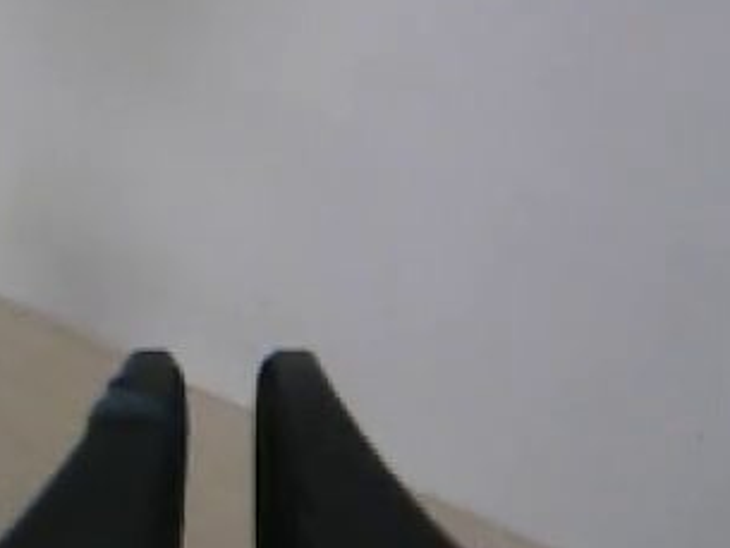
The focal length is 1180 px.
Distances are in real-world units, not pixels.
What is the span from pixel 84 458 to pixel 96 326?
0.620 m

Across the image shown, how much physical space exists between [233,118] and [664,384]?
24.7 cm

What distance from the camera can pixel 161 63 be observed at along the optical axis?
0.602 m

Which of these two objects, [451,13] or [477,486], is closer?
[451,13]

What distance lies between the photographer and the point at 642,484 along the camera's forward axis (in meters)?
0.627

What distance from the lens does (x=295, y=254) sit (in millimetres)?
629

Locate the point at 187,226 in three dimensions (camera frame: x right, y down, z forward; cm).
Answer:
(-9.7, -2.6, 64.3)

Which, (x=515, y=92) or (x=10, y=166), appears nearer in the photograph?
(x=515, y=92)

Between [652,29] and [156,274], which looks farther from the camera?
[156,274]

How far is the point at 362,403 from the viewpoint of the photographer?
2.162ft

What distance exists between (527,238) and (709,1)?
0.141m

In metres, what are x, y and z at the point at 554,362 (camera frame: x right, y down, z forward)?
(0.093, 0.043, 0.611)

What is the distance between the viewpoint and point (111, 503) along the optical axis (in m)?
0.086

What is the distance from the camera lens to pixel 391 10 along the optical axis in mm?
551

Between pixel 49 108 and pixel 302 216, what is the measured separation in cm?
15.6

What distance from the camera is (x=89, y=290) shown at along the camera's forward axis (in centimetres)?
68.6

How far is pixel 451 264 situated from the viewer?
604mm

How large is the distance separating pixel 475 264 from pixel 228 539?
0.619 ft

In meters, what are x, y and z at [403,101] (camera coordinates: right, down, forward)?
(0.019, -0.083, 0.571)

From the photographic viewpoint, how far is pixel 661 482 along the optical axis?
24.51 inches

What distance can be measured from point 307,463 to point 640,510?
0.566 metres
